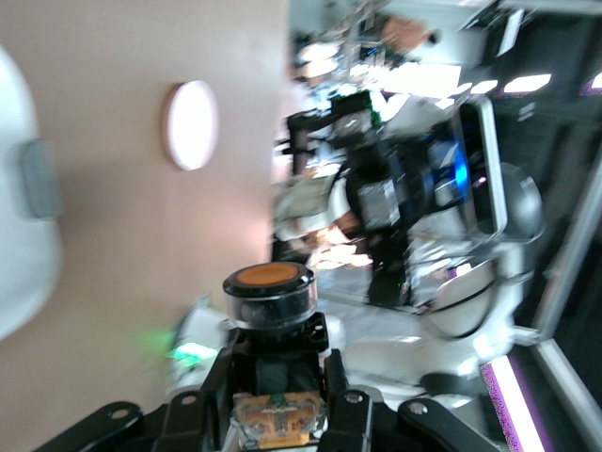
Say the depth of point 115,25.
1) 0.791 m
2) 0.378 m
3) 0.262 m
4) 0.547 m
4

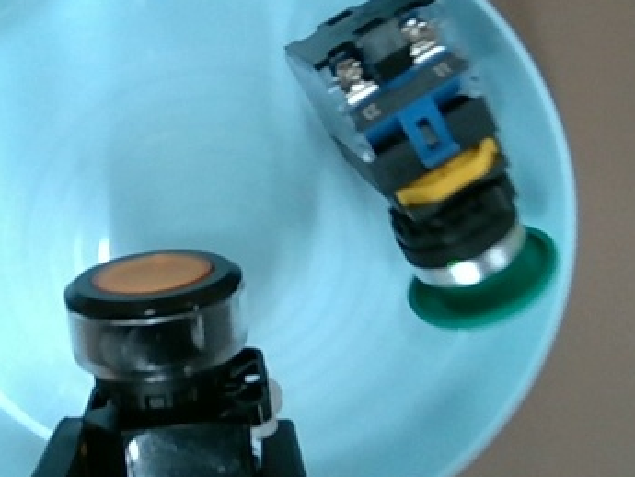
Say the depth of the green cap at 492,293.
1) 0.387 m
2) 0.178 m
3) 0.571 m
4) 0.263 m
2

